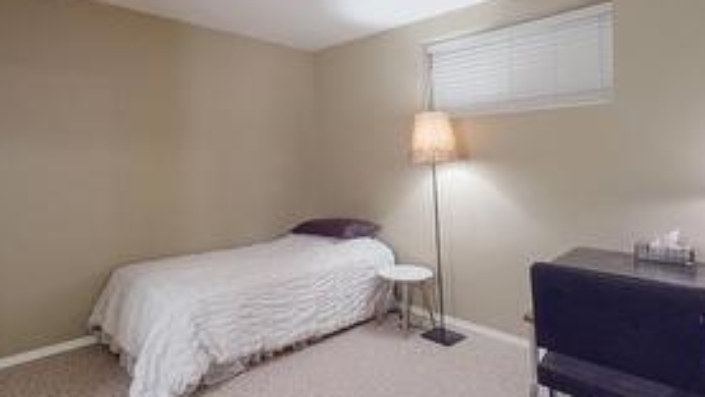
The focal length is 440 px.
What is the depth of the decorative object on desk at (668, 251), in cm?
218.2
